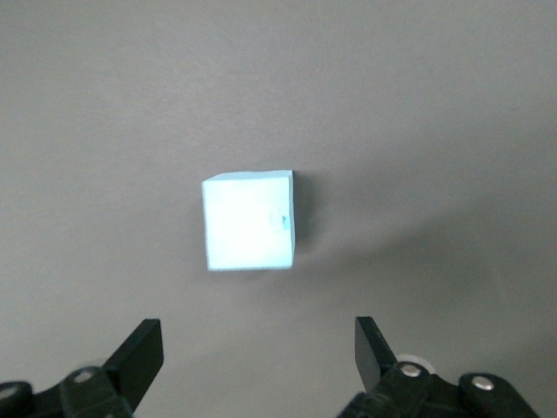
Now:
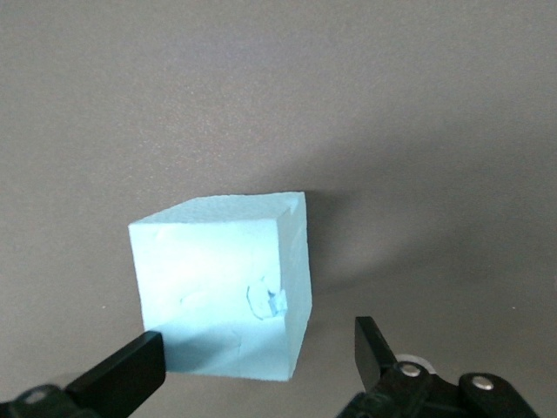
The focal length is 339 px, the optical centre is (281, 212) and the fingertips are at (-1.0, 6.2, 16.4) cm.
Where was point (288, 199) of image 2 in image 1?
[286, 172]
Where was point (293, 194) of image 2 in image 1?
[287, 170]
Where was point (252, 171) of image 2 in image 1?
[259, 157]
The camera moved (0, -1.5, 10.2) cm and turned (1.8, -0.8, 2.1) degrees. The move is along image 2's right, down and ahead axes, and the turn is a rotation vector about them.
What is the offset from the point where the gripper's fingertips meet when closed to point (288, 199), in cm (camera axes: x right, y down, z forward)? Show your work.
Match in image 1: (286, 172)
Lens distortion: small, but the parallax is too slight for a reliable depth
Depth by eye ≈ 15.0 cm
Right of the camera = (x - centre x) × depth / focal length = (288 - 281) × 15.0 / 339 = 0.3 cm
Down from the camera = (y - centre y) × depth / focal length = (199 - 212) × 15.0 / 339 = -0.6 cm
Offset = (right, down, depth) - fingertips = (0.3, -0.6, 15.0) - (-1.0, 6.2, 16.4) = (1.3, -6.8, -1.4) cm
Between the fingers? no
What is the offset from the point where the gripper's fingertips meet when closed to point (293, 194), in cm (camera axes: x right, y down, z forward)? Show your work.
Match in image 1: (287, 170)
Lens distortion: small, but the parallax is too slight for a reliable depth
Depth by eye ≈ 16.4 cm
Right of the camera = (x - centre x) × depth / focal length = (293 - 281) × 16.4 / 339 = 0.6 cm
Down from the camera = (y - centre y) × depth / focal length = (194 - 212) × 16.4 / 339 = -0.9 cm
Offset = (right, down, depth) - fingertips = (0.6, -0.9, 16.4) - (-1.0, 6.2, 16.4) = (1.6, -7.1, 0.0) cm
Between the fingers? no
